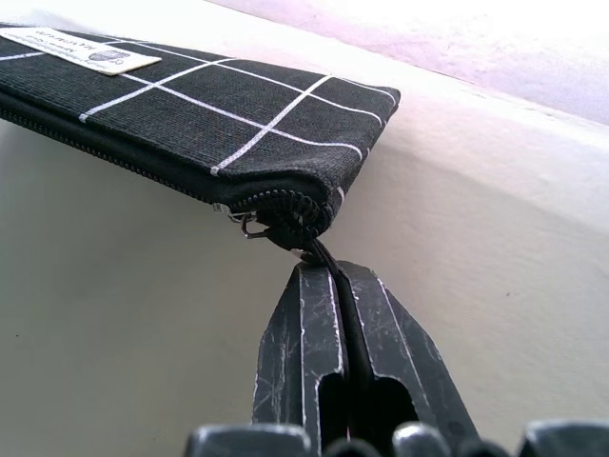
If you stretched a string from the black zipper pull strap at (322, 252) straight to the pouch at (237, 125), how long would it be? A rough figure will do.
I'd say 5 cm.
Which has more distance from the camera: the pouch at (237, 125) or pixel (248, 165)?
The more distant is the pouch at (237, 125).
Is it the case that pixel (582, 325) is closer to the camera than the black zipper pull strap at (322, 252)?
No
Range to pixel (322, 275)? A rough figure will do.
I'd say 8 cm.
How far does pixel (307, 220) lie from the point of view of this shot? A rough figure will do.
Close to 9 cm.
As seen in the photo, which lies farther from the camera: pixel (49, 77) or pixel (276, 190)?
Pixel (49, 77) is further.
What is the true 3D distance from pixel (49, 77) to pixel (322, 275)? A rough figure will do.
It's about 10 cm.
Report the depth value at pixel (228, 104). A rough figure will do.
Around 12 cm.
